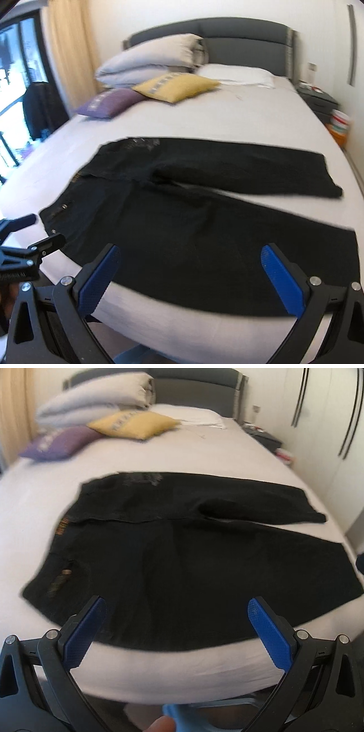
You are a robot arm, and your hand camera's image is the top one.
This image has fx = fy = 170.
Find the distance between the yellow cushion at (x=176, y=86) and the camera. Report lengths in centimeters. approximately 84.8cm
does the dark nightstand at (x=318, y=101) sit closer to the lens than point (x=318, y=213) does no
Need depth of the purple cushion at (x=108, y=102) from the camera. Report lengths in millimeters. approximately 850mm
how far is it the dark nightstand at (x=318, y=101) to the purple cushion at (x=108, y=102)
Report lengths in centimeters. approximately 177.0cm
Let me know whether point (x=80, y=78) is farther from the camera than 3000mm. no
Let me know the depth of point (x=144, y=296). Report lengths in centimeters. approximately 20.5cm
